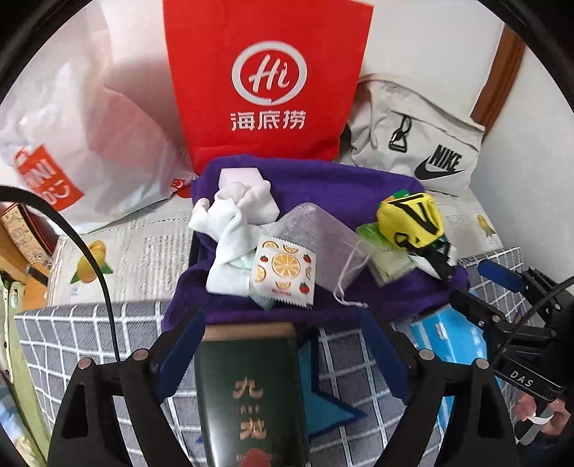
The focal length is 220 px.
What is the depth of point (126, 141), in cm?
17.7
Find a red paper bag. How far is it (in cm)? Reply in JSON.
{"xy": [266, 77], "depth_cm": 19.3}
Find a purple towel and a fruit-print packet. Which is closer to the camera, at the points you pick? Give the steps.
Purple towel: at (351, 193), depth: about 31.4 cm
Fruit-print packet: at (283, 266), depth: about 21.2 cm
Compare the depths: 21.2 < 31.4
Closer: fruit-print packet
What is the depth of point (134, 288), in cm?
21.6
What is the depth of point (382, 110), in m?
0.27
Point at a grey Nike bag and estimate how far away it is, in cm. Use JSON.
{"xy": [401, 130], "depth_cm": 27.4}
